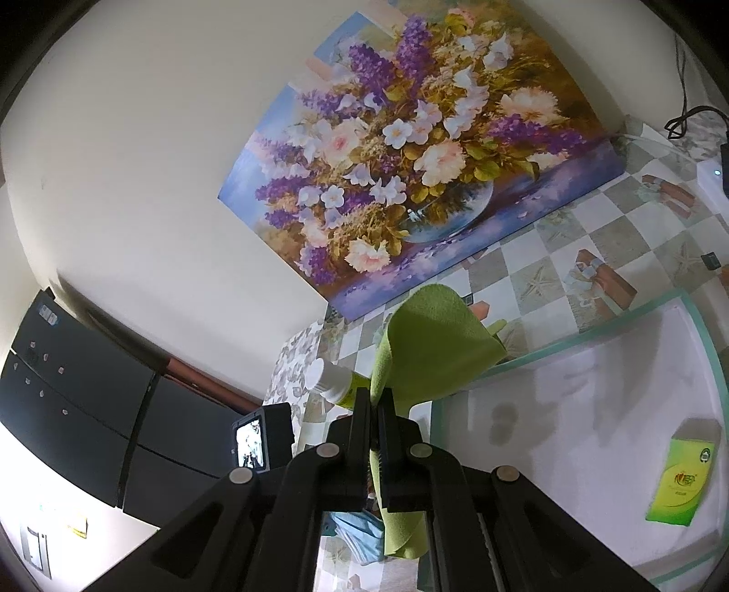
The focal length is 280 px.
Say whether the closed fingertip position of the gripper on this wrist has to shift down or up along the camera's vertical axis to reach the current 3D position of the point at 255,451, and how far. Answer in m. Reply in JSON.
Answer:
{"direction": "down", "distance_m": 0.071}

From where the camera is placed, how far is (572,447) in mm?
175

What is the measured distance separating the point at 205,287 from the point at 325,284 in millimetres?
469

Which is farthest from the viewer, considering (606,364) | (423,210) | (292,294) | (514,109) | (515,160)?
(292,294)

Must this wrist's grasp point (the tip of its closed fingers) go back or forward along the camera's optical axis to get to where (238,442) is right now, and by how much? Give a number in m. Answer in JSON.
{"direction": "forward", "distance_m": 0.099}

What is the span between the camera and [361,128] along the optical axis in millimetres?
320

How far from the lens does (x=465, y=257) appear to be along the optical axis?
1.353ft

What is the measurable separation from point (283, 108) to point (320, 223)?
210 millimetres

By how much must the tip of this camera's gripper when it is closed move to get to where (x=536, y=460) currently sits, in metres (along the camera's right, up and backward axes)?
(0.148, -0.088, -0.066)

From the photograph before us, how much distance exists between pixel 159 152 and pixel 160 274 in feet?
1.522

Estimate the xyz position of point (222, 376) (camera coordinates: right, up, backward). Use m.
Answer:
(-0.796, -0.302, -1.346)

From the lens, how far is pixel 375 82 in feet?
0.876

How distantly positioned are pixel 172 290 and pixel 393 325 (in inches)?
37.98

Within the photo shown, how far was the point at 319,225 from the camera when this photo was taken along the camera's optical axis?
45.3cm

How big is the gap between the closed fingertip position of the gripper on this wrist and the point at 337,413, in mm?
366

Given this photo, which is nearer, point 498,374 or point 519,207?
point 498,374

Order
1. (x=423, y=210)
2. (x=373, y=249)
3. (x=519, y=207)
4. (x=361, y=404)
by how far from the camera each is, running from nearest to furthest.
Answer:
(x=361, y=404) → (x=519, y=207) → (x=423, y=210) → (x=373, y=249)

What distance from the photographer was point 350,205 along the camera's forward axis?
41.1 centimetres

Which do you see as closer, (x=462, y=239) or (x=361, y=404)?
(x=361, y=404)

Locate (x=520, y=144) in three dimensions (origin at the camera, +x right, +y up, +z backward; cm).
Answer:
(19.4, 22.7, -26.8)

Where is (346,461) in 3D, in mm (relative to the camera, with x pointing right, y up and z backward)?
(-7, -43, -78)

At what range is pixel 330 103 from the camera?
302mm

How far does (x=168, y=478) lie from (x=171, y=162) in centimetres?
139.6

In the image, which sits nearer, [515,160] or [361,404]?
[361,404]

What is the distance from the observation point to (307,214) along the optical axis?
1.460 ft

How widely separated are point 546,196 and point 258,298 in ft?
2.379

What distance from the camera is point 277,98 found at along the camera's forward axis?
0.307 meters
